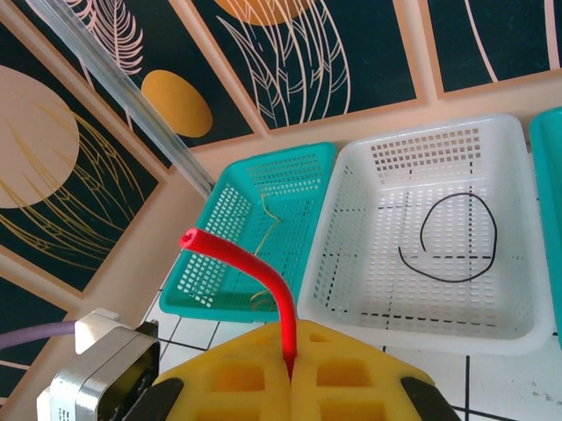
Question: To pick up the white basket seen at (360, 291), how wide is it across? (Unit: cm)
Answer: About 26.7 cm

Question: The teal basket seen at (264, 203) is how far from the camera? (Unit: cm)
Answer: About 76.8 cm

